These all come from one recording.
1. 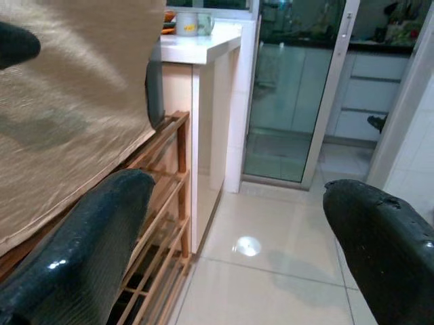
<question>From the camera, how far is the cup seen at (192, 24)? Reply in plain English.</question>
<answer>Relative to the camera, the cup seen at (192, 24) sits at a depth of 34.5 in.</answer>
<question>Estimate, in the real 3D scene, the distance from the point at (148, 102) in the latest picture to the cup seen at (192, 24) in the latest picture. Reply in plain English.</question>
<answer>Measured in 3D, the distance from the point at (148, 102) in the latest picture to the cup seen at (192, 24) in the latest picture is 19.9 in.</answer>
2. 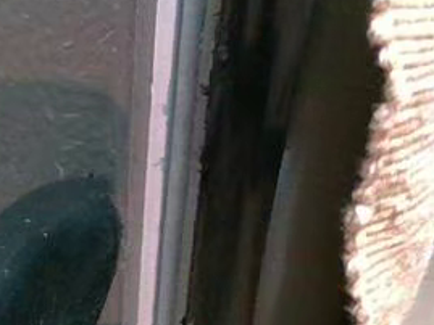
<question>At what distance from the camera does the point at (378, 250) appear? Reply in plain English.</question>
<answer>The distance from the camera to the point at (378, 250) is 2.9 in.</answer>
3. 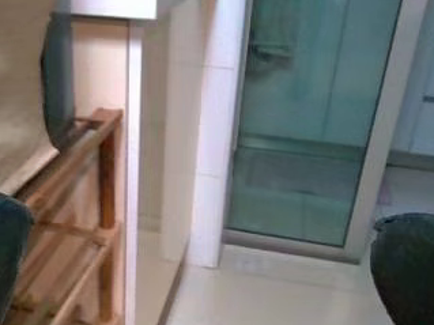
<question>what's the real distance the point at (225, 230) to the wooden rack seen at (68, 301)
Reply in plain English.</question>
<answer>Straight-line distance, the point at (225, 230) to the wooden rack seen at (68, 301): 29.9 in.</answer>
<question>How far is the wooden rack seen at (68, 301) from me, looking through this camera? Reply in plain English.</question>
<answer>The estimated depth of the wooden rack seen at (68, 301) from the camera is 26.3 in.</answer>
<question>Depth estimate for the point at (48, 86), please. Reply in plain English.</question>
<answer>The range from the camera to the point at (48, 86) is 20.4 in.</answer>
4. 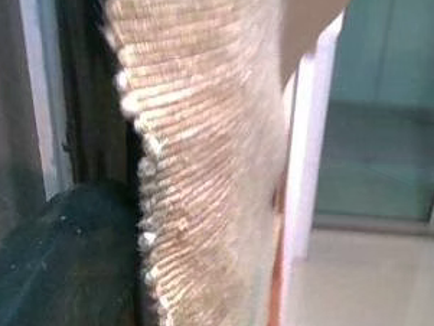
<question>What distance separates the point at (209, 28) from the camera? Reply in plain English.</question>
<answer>The scene depth at the point at (209, 28) is 3.7 in.</answer>
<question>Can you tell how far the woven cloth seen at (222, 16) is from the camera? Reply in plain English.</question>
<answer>The woven cloth seen at (222, 16) has a depth from the camera of 3.8 in.</answer>
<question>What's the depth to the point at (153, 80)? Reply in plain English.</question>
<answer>In camera coordinates, the point at (153, 80) has a depth of 3.3 in.</answer>
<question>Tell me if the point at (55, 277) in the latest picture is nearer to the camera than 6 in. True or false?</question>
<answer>True.</answer>
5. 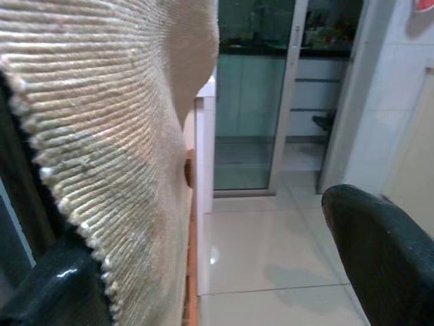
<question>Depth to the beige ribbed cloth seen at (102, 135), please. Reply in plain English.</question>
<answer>The camera is separated from the beige ribbed cloth seen at (102, 135) by 2.7 in.</answer>
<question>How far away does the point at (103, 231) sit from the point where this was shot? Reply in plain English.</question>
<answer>The point at (103, 231) appears at a camera distance of 2.6 in.</answer>
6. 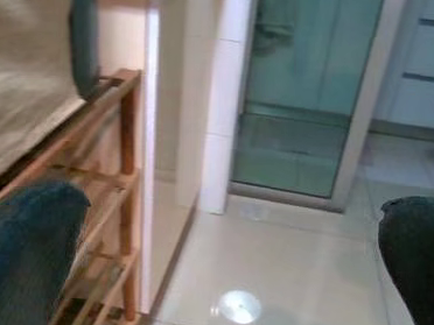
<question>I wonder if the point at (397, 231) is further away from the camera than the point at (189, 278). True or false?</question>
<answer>False.</answer>
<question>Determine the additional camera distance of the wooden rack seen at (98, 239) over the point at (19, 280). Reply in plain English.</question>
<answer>The wooden rack seen at (98, 239) is more remote from the camera than the point at (19, 280) by 26.5 in.</answer>
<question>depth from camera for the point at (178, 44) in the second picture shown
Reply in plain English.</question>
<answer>The point at (178, 44) in the second picture shown sits 3.7 in from the camera.</answer>
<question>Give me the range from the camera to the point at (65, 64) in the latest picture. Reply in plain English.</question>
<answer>The z-distance from the camera to the point at (65, 64) in the latest picture is 19.1 in.</answer>
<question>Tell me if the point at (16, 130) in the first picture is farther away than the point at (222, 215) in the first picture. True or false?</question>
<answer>False.</answer>
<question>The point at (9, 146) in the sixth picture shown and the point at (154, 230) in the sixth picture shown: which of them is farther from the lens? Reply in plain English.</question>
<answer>Of the point at (9, 146) in the sixth picture shown and the point at (154, 230) in the sixth picture shown, the more distant from the viewpoint is the point at (154, 230) in the sixth picture shown.</answer>
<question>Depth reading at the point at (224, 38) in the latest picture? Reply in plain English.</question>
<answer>From where the picture was taken, the point at (224, 38) in the latest picture is about 42.9 in away.</answer>
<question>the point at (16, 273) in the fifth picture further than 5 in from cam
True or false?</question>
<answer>False.</answer>
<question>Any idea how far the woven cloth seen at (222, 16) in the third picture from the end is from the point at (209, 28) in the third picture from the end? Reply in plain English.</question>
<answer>The Euclidean distance from the woven cloth seen at (222, 16) in the third picture from the end to the point at (209, 28) in the third picture from the end measures 0.2 in.</answer>
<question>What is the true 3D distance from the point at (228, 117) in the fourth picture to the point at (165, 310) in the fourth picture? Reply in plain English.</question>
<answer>The distance separating the point at (228, 117) in the fourth picture and the point at (165, 310) in the fourth picture is roughly 1.4 in.</answer>
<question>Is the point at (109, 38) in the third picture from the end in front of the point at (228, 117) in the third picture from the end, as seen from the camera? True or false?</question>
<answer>True.</answer>
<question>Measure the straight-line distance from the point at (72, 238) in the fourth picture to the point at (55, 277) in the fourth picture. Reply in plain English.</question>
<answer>Straight-line distance, the point at (72, 238) in the fourth picture to the point at (55, 277) in the fourth picture: 0.3 in.</answer>
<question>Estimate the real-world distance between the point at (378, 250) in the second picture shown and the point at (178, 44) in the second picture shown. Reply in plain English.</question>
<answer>The point at (378, 250) in the second picture shown and the point at (178, 44) in the second picture shown sit about 1.6 in from each other.</answer>
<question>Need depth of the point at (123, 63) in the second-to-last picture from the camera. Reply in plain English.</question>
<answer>The depth of the point at (123, 63) in the second-to-last picture is 2.8 in.</answer>
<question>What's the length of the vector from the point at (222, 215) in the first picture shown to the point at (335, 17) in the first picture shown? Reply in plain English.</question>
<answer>A straight line from the point at (222, 215) in the first picture shown to the point at (335, 17) in the first picture shown would be 35.7 in long.</answer>
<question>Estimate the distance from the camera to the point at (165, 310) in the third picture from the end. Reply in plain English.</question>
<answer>In camera coordinates, the point at (165, 310) in the third picture from the end has a depth of 3.8 in.</answer>
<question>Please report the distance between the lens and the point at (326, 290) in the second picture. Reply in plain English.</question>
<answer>From the lens, the point at (326, 290) in the second picture is about 3.0 in away.</answer>
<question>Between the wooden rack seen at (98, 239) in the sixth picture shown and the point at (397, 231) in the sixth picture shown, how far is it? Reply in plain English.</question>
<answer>The straight-line distance between the point at (397, 231) in the sixth picture shown and the wooden rack seen at (98, 239) in the sixth picture shown is 27.3 in.</answer>
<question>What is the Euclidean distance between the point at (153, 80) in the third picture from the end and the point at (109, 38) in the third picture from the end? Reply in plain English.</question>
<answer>A straight line from the point at (153, 80) in the third picture from the end to the point at (109, 38) in the third picture from the end would be 0.4 in long.</answer>
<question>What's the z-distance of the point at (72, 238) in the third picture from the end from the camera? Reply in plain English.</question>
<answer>The range from the camera to the point at (72, 238) in the third picture from the end is 3.1 in.</answer>
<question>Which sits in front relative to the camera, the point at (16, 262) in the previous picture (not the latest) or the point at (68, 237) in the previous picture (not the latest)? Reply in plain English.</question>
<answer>When the point at (16, 262) in the previous picture (not the latest) and the point at (68, 237) in the previous picture (not the latest) are compared by distance to the camera, the closer is the point at (68, 237) in the previous picture (not the latest).</answer>
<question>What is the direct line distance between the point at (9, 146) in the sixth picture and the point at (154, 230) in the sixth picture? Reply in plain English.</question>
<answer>distance from the point at (9, 146) in the sixth picture to the point at (154, 230) in the sixth picture is roughly 19.7 in</answer>
